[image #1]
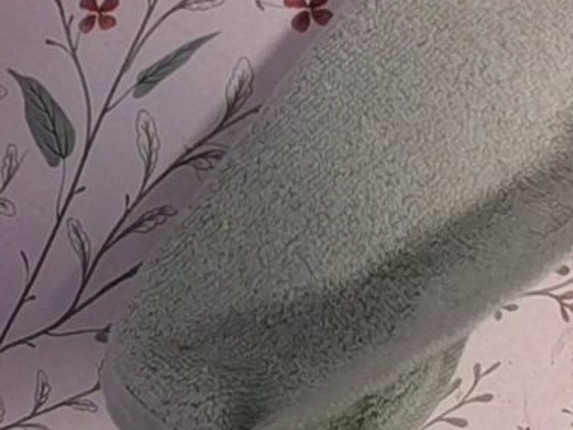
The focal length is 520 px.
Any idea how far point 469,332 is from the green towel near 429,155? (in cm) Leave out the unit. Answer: 4.8
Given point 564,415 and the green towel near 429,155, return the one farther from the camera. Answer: point 564,415
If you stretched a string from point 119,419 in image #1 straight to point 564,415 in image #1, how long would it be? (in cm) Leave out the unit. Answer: 14.2
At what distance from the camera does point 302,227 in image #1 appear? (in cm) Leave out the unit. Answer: 12.5
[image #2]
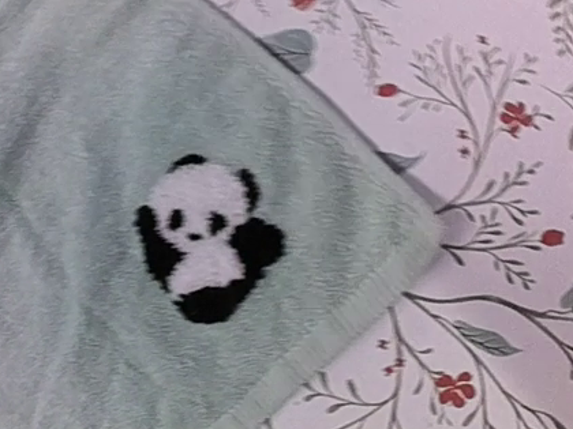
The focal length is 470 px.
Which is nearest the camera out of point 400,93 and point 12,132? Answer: point 400,93
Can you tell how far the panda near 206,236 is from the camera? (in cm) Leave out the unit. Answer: 18.3
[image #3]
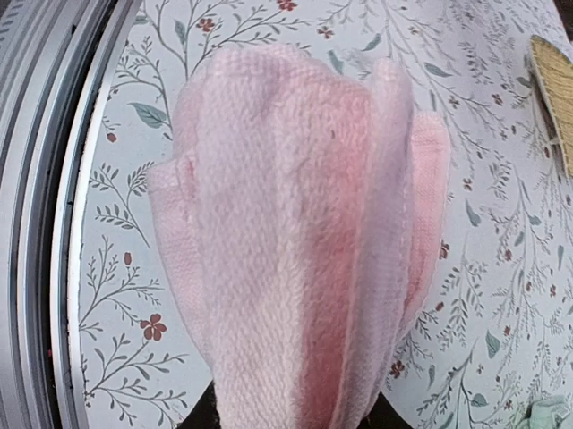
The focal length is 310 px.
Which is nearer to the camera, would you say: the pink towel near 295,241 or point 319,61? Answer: pink towel near 295,241
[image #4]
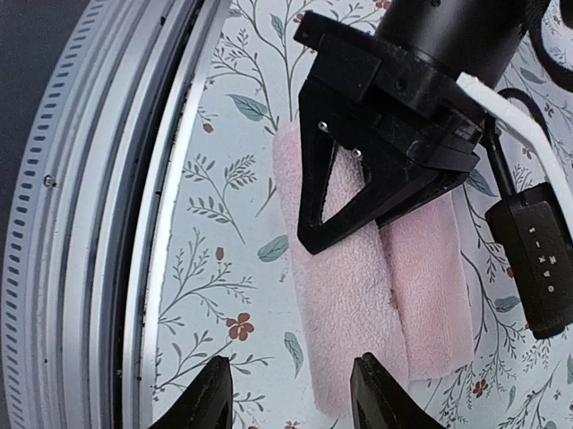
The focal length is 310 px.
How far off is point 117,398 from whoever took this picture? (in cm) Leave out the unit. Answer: 19.5
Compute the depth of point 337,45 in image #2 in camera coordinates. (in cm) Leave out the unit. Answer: 17.5
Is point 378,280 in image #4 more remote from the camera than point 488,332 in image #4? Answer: no
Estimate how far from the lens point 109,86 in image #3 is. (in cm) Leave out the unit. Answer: 19.4
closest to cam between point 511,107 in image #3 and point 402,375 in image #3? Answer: point 402,375 in image #3
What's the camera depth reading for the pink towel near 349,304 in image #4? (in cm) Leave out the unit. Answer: 13.6
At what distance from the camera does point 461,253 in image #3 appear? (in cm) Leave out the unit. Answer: 23.4
